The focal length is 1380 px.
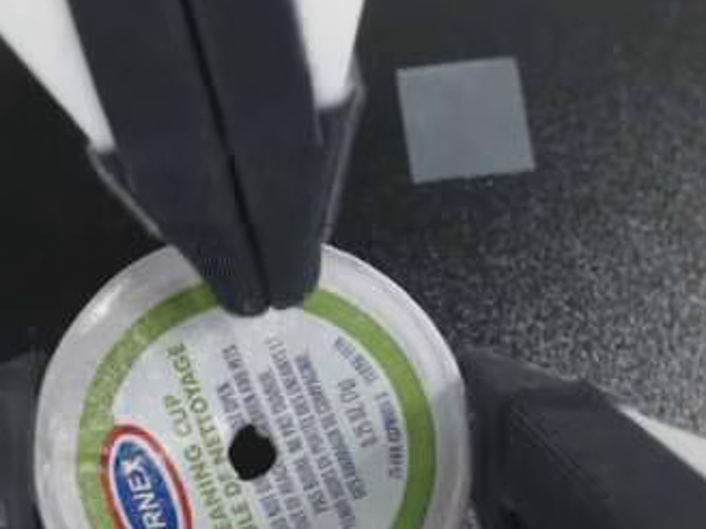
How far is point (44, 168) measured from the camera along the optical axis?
0.191m

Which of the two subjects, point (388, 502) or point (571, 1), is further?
point (571, 1)

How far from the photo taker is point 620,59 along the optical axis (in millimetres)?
202

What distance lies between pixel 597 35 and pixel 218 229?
0.305 feet

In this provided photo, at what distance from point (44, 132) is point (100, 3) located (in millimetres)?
84

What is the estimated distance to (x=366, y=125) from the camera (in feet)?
0.645

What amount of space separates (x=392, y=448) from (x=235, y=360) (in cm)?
1.7

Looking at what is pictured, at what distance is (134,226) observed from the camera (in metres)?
0.191

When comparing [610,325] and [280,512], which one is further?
[610,325]

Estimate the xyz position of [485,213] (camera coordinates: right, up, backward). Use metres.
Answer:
(0.018, 0.007, -0.195)

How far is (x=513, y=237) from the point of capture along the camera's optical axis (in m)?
0.194

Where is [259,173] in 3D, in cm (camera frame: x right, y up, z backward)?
(-0.8, 0.8, -12.4)

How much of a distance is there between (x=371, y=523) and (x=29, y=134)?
91 millimetres

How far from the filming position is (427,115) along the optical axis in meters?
0.197

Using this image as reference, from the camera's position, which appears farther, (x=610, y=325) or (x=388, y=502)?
(x=610, y=325)

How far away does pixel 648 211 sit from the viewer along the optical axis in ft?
0.645

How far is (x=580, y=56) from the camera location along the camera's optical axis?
20.1 centimetres
